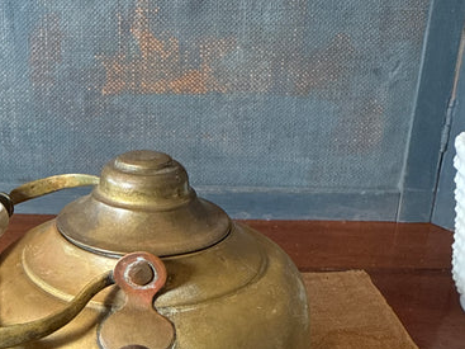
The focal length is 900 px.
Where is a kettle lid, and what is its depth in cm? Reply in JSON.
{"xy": [143, 210], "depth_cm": 49.9}
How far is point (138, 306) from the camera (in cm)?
46.2
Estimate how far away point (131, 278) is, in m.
0.463
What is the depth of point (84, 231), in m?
0.505
